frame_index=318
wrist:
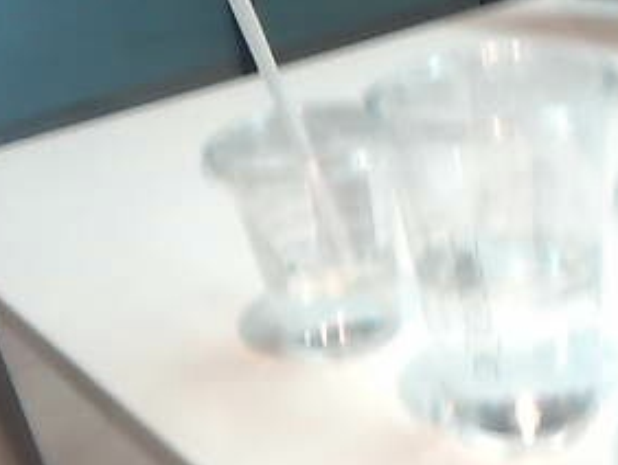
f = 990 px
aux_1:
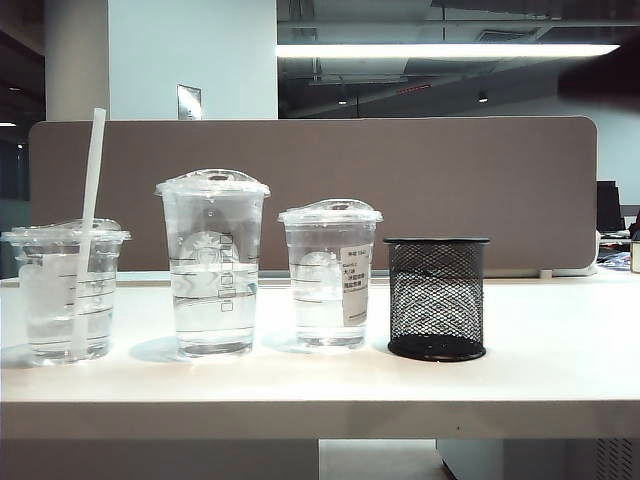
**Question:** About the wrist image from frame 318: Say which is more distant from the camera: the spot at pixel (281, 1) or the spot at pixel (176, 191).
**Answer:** The spot at pixel (281, 1)

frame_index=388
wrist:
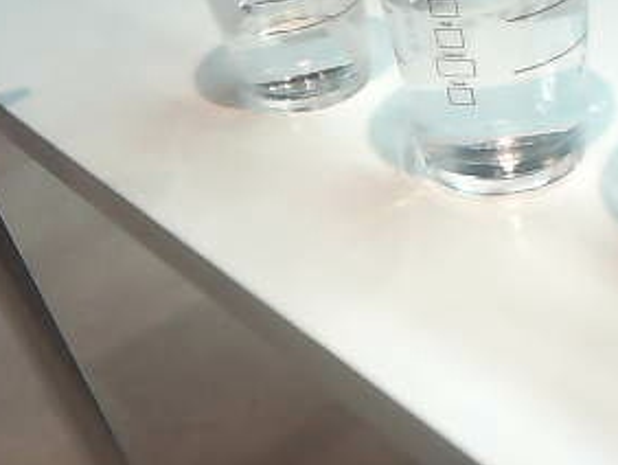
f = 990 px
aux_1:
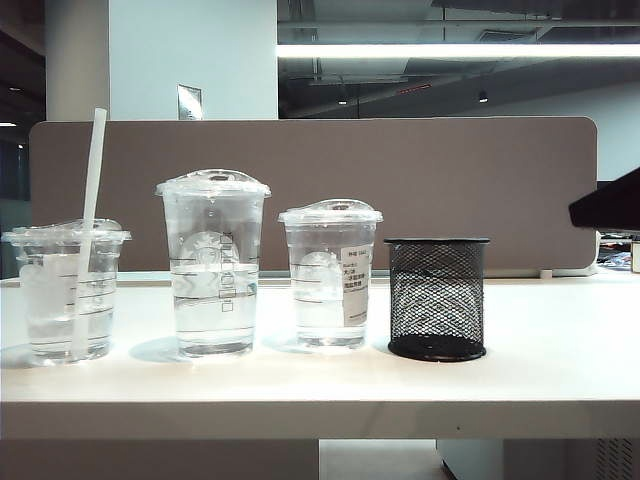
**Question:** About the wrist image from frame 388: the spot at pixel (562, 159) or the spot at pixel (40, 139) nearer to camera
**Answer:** The spot at pixel (562, 159)

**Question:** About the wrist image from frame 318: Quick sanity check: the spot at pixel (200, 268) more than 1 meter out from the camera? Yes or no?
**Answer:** No

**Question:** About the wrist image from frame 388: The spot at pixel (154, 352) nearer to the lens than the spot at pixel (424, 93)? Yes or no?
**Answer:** No

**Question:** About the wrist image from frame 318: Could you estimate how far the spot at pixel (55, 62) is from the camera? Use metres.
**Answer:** 3.055 meters

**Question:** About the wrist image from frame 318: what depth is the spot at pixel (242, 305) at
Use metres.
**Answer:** 0.561 meters

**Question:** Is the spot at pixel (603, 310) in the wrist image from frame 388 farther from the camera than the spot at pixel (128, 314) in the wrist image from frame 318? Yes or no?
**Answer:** No

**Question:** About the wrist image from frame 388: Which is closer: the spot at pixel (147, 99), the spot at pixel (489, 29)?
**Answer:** The spot at pixel (489, 29)

